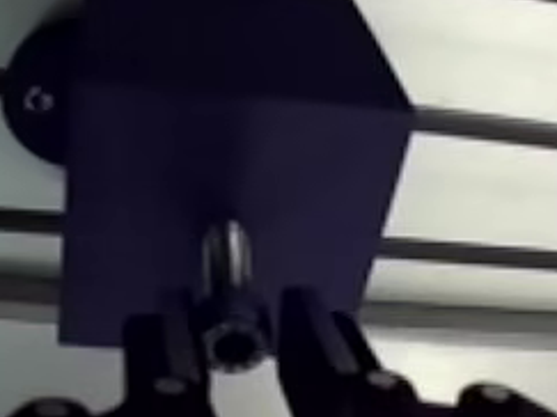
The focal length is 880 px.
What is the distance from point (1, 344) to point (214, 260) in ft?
0.436

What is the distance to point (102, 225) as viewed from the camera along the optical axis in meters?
0.195

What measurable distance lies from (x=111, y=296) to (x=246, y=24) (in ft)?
0.245

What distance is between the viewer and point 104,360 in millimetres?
302

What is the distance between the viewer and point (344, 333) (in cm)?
16.3

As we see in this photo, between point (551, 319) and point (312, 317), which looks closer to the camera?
point (312, 317)

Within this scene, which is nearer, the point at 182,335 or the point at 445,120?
the point at 182,335

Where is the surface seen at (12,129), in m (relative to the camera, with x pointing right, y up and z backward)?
(-0.076, 0.023, -0.243)

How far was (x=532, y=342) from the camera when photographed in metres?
0.326

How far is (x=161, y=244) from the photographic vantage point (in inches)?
7.87

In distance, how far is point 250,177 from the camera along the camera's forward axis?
0.194 meters

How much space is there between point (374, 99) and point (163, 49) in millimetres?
49

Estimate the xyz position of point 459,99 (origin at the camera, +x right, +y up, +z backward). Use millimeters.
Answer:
(57, 34, -271)

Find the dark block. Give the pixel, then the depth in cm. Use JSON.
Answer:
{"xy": [216, 97], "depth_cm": 18.3}

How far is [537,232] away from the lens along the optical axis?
306mm

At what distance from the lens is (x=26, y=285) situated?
0.289m

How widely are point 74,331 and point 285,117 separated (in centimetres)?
7.5
